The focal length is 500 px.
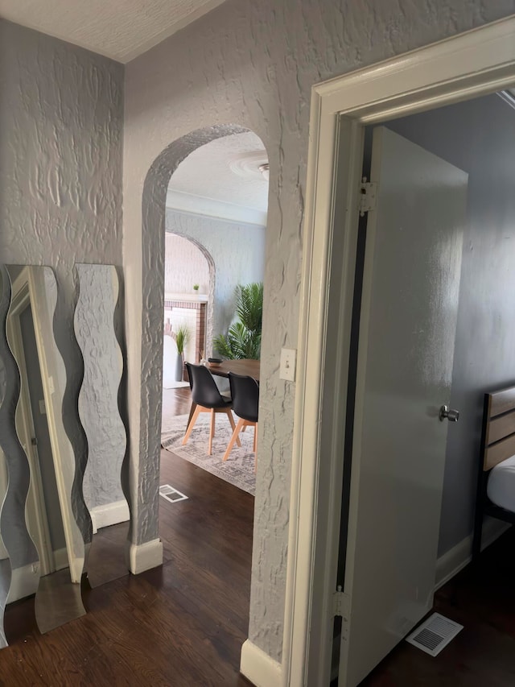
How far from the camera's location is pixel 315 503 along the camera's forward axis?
1592 mm

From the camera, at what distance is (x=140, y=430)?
97.0 inches

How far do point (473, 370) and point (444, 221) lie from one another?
3.13ft

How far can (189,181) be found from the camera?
5.31 metres

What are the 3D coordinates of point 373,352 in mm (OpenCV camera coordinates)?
(396, 30, 1689)

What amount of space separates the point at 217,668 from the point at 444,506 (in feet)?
4.23

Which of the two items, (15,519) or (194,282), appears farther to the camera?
(194,282)

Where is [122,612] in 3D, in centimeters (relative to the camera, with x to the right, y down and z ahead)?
(-60, 119, 220)

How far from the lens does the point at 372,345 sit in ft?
5.50

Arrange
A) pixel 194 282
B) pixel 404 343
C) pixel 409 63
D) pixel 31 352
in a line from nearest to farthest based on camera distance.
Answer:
pixel 409 63, pixel 404 343, pixel 31 352, pixel 194 282

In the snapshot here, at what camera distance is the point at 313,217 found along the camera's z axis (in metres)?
1.53

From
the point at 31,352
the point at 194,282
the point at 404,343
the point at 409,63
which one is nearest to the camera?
the point at 409,63

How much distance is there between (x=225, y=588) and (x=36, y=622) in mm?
841

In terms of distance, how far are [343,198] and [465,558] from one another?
215cm

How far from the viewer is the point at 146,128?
89.3 inches

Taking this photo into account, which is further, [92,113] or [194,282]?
[194,282]

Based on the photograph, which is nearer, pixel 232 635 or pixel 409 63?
pixel 409 63

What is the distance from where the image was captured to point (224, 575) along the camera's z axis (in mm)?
2518

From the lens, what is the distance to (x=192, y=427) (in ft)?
15.5

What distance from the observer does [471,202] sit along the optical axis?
2367 millimetres

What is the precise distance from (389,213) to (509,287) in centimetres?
156

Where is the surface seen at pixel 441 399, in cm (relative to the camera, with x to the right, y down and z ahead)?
(79, 24, 212)

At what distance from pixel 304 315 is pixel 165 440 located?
347 centimetres
